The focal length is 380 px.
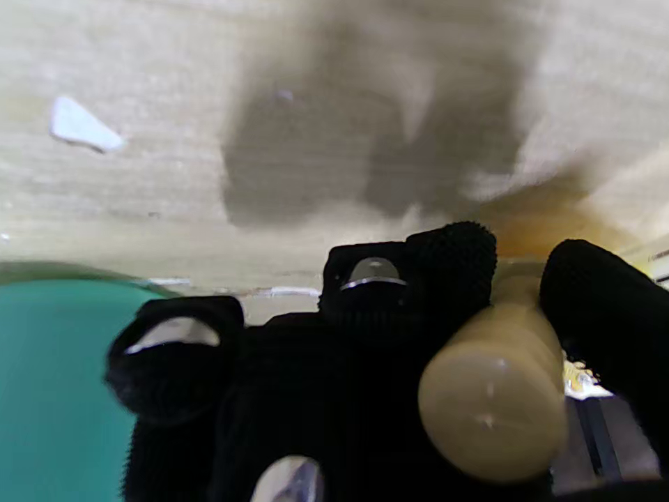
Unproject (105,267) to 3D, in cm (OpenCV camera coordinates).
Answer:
(-8.0, 0.6, 13.7)

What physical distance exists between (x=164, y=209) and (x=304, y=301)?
9.9 cm

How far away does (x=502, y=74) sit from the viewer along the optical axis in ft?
0.233

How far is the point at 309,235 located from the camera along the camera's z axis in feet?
0.415

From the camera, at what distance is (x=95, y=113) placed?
0.243ft

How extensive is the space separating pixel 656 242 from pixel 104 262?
8.61 inches

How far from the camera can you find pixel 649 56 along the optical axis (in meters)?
0.069

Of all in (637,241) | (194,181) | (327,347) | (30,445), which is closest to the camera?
(327,347)

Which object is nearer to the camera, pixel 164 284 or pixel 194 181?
pixel 194 181

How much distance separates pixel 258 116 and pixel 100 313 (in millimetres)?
106

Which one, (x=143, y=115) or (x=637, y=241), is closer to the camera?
(x=143, y=115)

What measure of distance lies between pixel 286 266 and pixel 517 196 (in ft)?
0.280

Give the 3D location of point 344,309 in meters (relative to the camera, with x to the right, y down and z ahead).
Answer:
(0.002, 0.010, 0.062)

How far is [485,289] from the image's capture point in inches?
2.93

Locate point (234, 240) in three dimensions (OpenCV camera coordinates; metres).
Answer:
(-0.032, -0.004, 0.126)

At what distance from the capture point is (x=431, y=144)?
0.291 ft

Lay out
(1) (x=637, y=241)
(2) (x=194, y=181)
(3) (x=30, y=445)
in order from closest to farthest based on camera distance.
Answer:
(2) (x=194, y=181) → (3) (x=30, y=445) → (1) (x=637, y=241)

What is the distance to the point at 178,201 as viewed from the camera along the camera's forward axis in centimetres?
10.3

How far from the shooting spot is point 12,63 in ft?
0.207

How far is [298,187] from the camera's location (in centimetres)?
10.1

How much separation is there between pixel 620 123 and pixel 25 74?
4.77 inches

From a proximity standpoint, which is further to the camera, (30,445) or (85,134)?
(30,445)

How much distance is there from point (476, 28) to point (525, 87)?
0.019 metres
